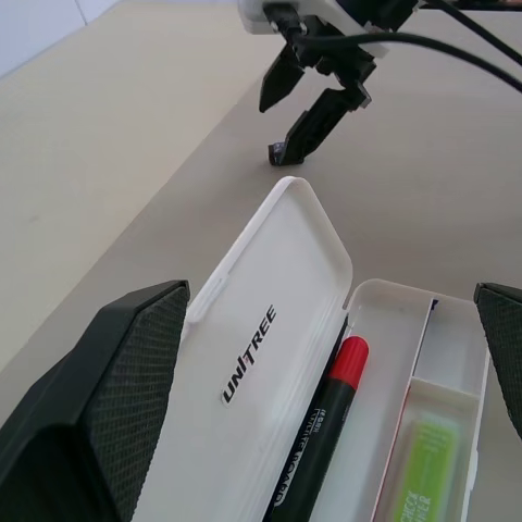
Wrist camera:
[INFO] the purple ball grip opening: Purple ball not found
